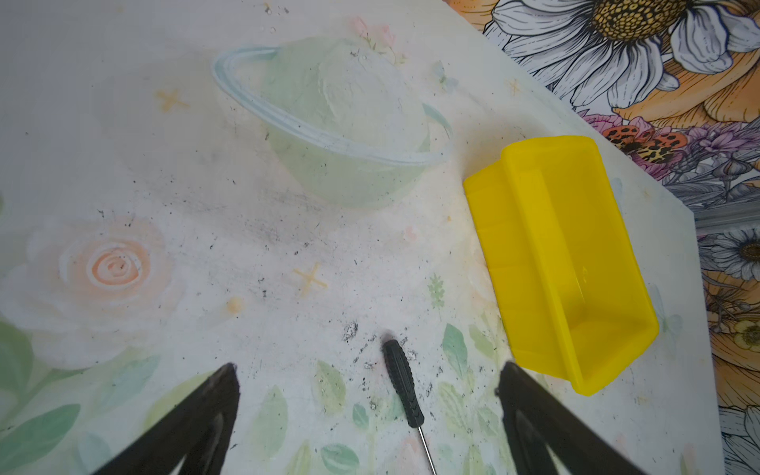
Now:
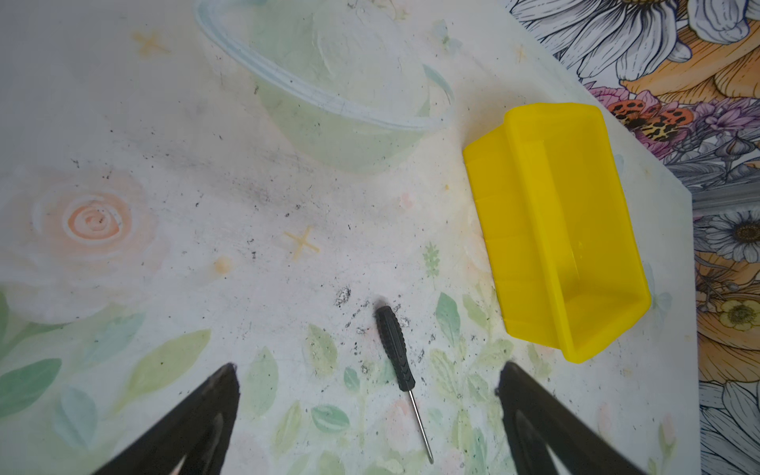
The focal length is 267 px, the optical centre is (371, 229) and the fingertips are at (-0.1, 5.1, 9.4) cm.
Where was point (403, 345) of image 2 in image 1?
[411, 379]
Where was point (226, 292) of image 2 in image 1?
[237, 331]
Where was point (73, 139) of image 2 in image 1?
[99, 190]
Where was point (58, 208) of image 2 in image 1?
[84, 256]
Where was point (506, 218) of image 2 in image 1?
[508, 248]
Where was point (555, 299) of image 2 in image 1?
[559, 327]
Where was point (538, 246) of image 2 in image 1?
[540, 276]
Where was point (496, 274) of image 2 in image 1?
[501, 302]
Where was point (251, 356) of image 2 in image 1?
[261, 396]
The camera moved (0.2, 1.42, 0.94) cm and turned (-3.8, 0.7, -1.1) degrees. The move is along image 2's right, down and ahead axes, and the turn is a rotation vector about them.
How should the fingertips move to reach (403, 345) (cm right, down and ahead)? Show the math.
Match in image 1: (411, 379)
Lens distortion: small, but non-square pixels can throw off triangulation
Depth by eye ≈ 24.8 cm
Right of the camera ≈ 3.0 cm
Down from the camera ≈ 10.0 cm
Offset = (right, down, depth) - fingertips = (3.0, 10.0, 24.8) - (-0.1, 5.1, 9.4) = (3.1, 4.9, 15.4) cm
Between the fingers? no
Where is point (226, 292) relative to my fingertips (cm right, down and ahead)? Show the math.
Match in image 1: (237, 331)
Lens distortion: small, but non-square pixels can throw off triangulation
Depth by eye ≈ 20.6 cm
Right of the camera ≈ -11.2 cm
Down from the camera ≈ 4.5 cm
Offset = (right, down, depth) - fingertips = (-11.2, 4.5, 20.6) - (-0.1, 5.1, 9.4) = (-11.1, -0.6, 11.2) cm
Between the fingers? no
